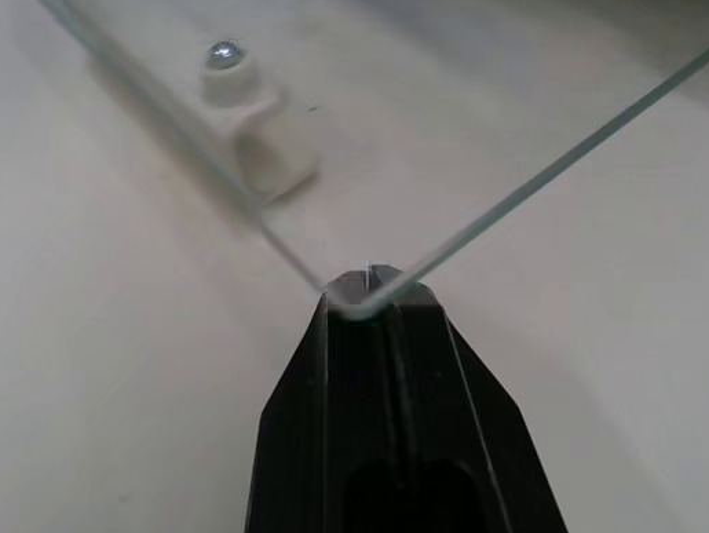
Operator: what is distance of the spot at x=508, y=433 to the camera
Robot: Around 0.062 m.
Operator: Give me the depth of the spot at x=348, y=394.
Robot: Around 0.065 m.
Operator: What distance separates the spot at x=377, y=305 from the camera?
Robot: Around 0.077 m.
